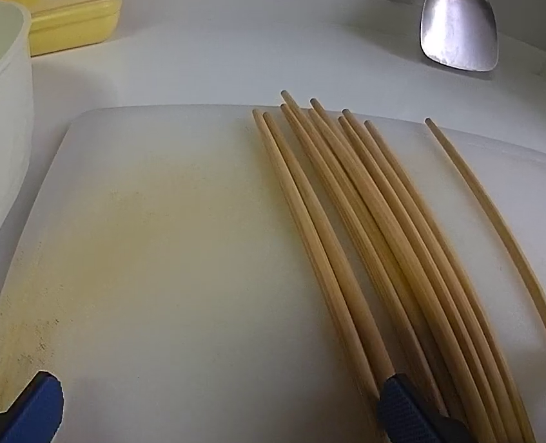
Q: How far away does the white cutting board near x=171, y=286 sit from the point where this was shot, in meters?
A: 0.141 m
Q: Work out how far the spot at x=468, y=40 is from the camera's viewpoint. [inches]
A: 12.9 in
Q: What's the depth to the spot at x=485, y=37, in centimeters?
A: 32.7 cm
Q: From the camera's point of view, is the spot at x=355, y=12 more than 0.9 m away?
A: no
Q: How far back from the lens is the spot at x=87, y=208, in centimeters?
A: 16.2 cm
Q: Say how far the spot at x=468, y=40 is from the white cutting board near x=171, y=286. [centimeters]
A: 36.3 cm
